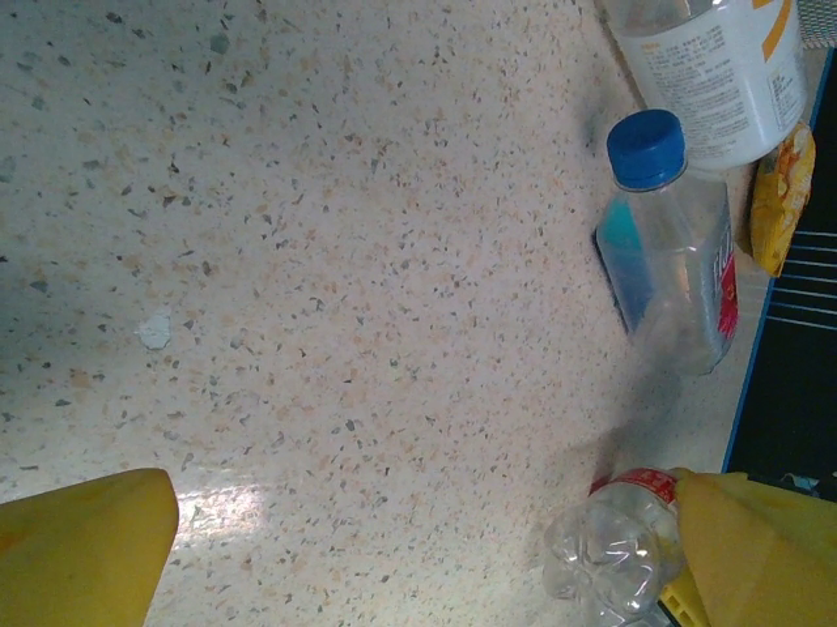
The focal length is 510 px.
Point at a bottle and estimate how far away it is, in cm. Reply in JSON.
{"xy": [716, 62], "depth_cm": 20.4}
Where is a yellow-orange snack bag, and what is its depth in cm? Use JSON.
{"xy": [782, 179], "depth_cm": 43.0}
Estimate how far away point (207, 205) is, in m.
0.126
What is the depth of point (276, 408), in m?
0.151
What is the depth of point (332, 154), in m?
0.148
